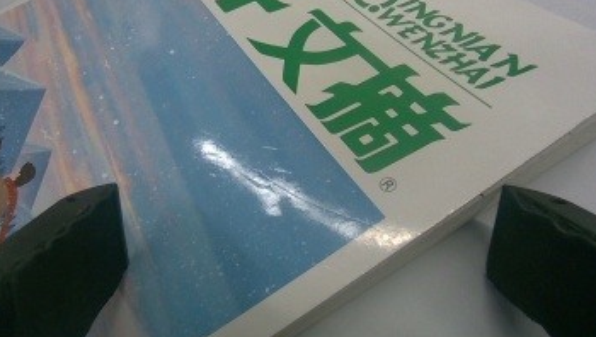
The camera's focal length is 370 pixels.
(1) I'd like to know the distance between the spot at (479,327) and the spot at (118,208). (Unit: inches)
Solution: roughly 3.5 in
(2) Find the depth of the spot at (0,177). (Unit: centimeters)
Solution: Depth: 10.5 cm.
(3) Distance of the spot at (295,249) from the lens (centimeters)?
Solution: It's about 8.2 cm away.
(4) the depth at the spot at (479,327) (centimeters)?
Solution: It's 9.1 cm away.
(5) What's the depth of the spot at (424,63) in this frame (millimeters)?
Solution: Depth: 106 mm.
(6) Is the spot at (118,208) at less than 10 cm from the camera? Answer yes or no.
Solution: yes
